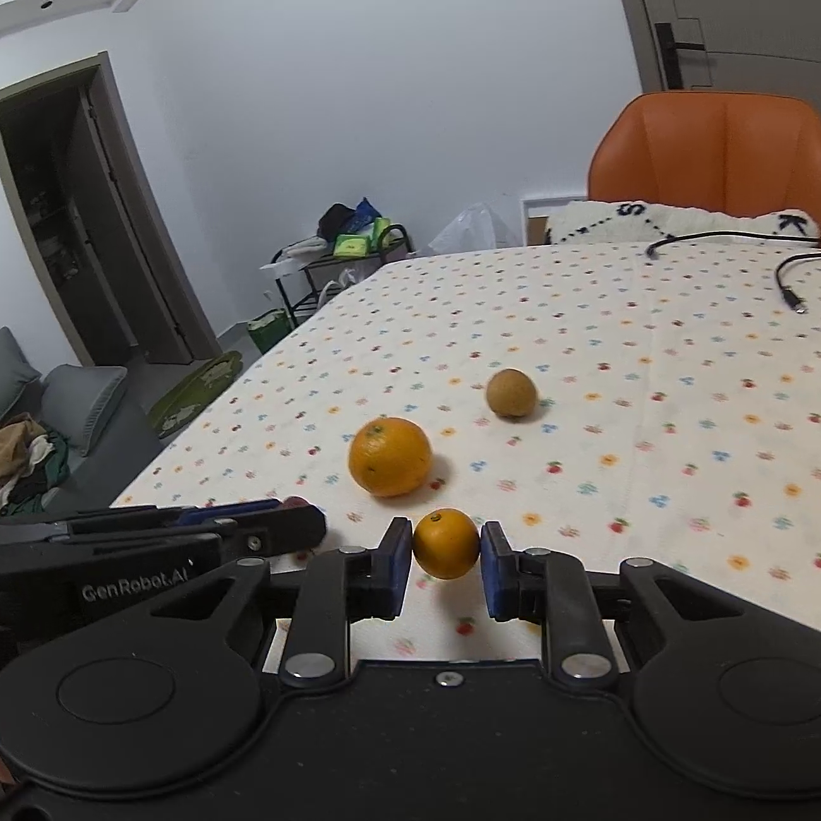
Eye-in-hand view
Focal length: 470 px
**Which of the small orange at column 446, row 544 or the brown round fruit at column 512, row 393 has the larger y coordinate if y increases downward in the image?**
the small orange

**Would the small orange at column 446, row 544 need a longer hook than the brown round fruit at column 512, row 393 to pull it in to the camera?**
no

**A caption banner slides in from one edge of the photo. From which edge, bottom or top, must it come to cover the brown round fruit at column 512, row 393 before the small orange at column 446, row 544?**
top

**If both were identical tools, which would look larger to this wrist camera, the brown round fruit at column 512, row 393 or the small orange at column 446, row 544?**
the small orange

